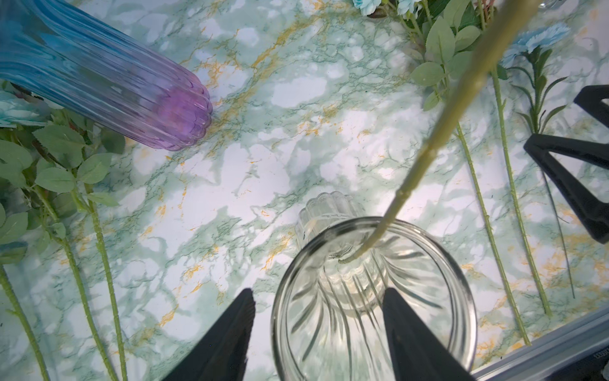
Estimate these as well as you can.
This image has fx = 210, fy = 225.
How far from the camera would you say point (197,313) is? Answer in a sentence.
Relative to the camera, point (197,313) sits at a depth of 30.6 centimetres.
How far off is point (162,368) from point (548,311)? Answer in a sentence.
The real-world distance between point (548,311) and point (162,368) is approximately 57.7 centimetres.
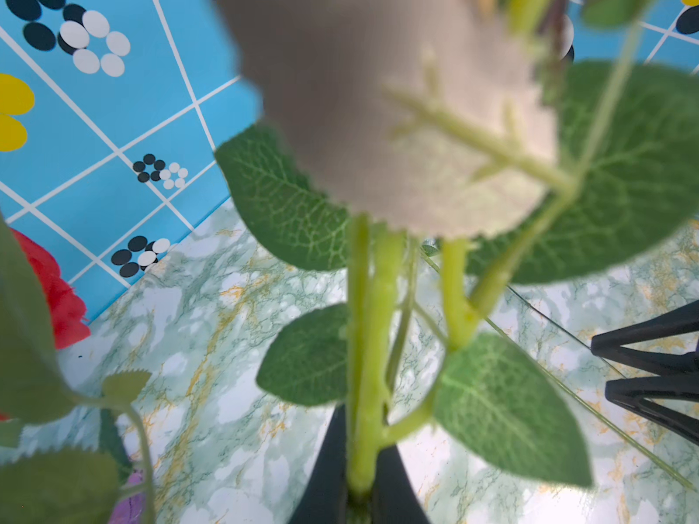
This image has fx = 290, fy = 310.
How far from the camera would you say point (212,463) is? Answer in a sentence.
Relative to the camera, point (212,463) sits at a depth of 34.8 centimetres.
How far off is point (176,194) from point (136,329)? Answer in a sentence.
The real-world distance between point (136,329) and point (176,194) is approximately 18.9 centimetres.
